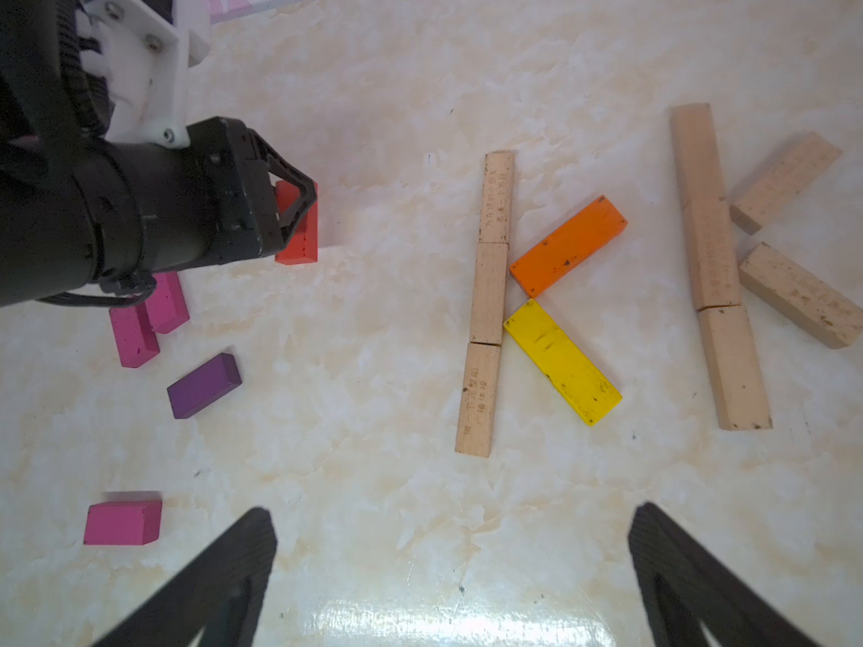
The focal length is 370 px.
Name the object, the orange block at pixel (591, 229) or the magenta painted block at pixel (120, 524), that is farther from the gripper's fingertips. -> The magenta painted block
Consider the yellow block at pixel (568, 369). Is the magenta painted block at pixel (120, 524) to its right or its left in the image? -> Left
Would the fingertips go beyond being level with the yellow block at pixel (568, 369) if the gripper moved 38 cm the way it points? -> Yes
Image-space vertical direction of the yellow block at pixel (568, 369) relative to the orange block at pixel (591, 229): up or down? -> Down
